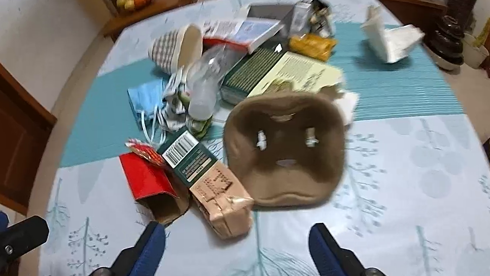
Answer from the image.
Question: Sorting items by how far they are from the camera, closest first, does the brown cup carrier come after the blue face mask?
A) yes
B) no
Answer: B) no

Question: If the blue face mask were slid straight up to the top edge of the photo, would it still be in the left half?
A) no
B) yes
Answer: B) yes

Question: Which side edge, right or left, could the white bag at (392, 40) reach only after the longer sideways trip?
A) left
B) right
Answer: A) left

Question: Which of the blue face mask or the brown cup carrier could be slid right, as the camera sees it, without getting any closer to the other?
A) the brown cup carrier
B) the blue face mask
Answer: A) the brown cup carrier

